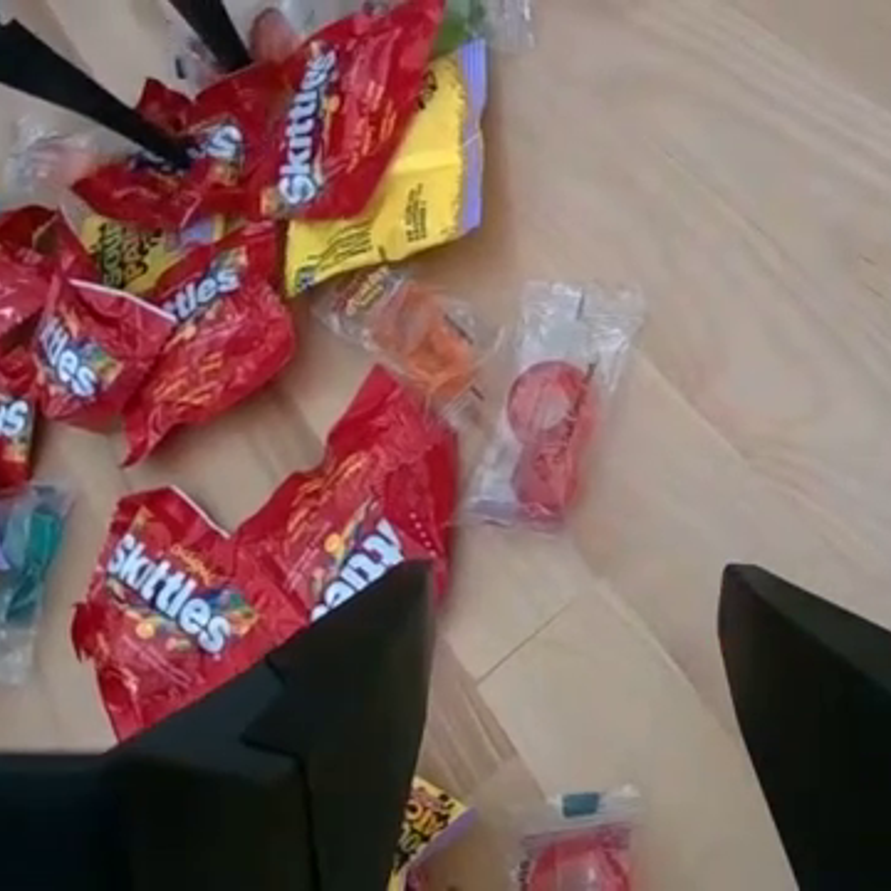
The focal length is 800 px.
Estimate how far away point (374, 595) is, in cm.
9.2
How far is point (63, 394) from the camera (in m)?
0.282
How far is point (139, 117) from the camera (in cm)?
29.6
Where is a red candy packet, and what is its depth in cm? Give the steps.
Location: (186, 615)
Opposite edges: (87, 657), (231, 549)
Size in pixels = sqrt((231 - 87)^2 + (657 - 549)^2) = 180 px
Real size ≈ 6.0 cm
Distance = focal length * real size / size in pixels = 800 * 6.0 / 180 = 26.7 cm
